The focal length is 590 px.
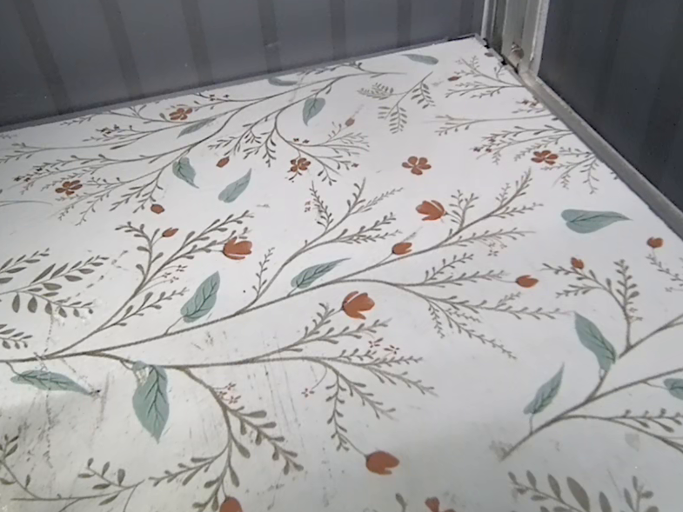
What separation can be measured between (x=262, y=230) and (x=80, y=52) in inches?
9.10

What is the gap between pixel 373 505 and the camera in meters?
0.210

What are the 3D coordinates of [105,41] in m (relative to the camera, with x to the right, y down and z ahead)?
(-0.177, -0.151, 0.428)

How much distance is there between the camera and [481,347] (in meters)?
0.254

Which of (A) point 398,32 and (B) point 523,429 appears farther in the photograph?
(A) point 398,32

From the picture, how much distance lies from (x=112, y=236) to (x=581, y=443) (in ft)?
0.815

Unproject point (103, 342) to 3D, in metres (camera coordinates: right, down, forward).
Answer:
(-0.110, 0.037, 0.267)

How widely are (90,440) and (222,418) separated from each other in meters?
0.053

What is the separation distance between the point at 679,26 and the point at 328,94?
21.7 cm

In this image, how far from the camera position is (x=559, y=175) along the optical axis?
1.089 feet

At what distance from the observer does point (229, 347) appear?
26.2 cm

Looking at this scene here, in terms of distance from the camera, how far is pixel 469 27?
0.501 meters

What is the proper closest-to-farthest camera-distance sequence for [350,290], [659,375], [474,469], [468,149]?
[474,469]
[659,375]
[350,290]
[468,149]

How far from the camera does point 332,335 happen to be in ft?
0.862

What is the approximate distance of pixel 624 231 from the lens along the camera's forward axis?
0.296 metres

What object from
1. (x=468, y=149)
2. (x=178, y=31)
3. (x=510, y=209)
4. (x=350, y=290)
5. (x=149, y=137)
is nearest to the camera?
(x=350, y=290)

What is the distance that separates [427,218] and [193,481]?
0.168 meters

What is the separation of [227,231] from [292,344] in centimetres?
8.4

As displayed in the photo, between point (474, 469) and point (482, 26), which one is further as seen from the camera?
point (482, 26)

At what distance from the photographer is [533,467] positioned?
21.6 cm

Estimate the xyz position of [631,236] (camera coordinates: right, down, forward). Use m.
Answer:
(0.142, -0.009, 0.293)

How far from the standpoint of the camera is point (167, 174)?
1.169ft

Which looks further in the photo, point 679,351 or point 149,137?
point 149,137
